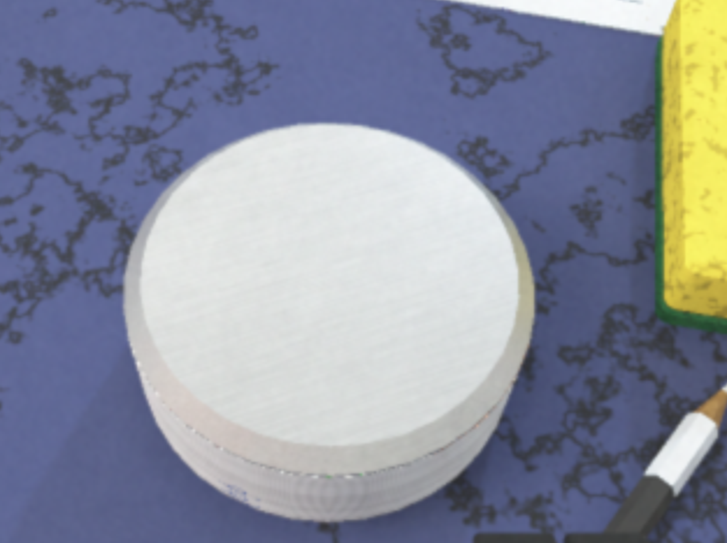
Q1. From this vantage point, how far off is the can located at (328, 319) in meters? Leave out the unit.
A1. 0.193

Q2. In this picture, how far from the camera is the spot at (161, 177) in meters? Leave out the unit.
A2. 0.253

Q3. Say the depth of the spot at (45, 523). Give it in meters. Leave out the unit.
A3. 0.204

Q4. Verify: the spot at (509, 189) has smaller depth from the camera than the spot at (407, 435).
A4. no

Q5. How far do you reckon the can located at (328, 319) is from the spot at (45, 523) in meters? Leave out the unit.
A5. 0.075

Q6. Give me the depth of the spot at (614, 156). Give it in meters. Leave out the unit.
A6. 0.265

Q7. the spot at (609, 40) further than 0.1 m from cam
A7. yes

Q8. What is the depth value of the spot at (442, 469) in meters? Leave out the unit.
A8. 0.197

